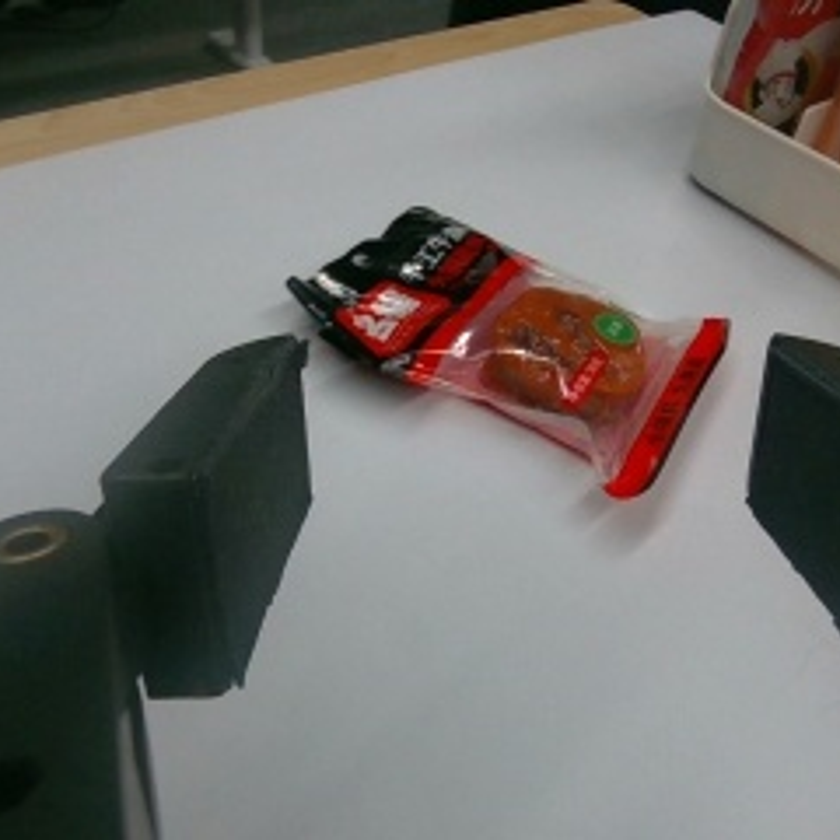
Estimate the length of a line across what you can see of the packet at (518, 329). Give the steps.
Real size: about 15.0 cm
Edge pixels: (358, 246), (684, 416)
Size in the image = sqrt((684 - 358)^2 + (416 - 246)^2) = 368 px
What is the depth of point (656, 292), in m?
0.344
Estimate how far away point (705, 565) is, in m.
0.248
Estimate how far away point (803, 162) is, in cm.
35.2
